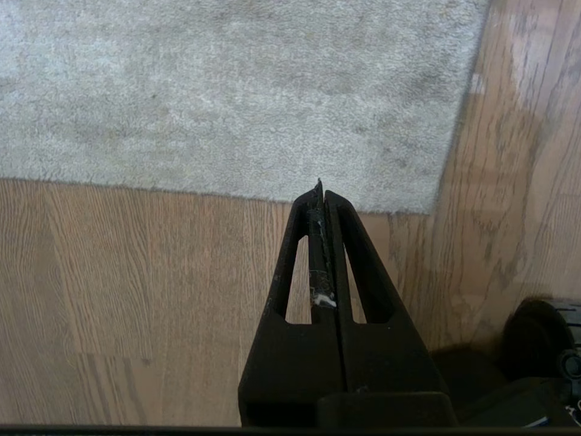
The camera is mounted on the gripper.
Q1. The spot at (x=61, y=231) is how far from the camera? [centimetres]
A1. 52.0 centimeters

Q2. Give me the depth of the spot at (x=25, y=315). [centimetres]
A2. 58.3 centimeters

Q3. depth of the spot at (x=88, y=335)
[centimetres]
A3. 59.0 centimeters

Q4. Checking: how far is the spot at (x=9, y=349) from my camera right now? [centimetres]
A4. 61.4 centimeters

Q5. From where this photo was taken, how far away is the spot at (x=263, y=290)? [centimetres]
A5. 54.4 centimeters

